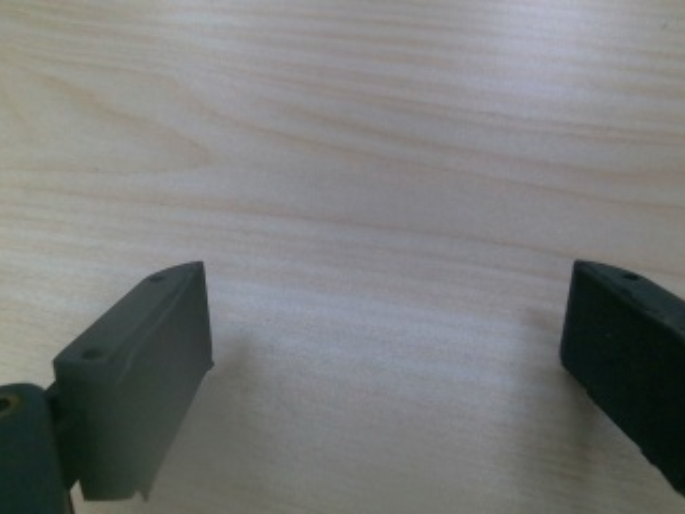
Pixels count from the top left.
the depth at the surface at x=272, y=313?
11.6 cm, roughly.
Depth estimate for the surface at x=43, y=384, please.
It's roughly 10.9 cm from the lens.
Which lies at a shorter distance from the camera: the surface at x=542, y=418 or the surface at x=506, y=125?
The surface at x=542, y=418.
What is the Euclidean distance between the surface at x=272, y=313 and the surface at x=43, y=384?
My estimate is 5.6 cm.
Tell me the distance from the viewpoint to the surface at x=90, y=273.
I'd estimate 12.2 cm.
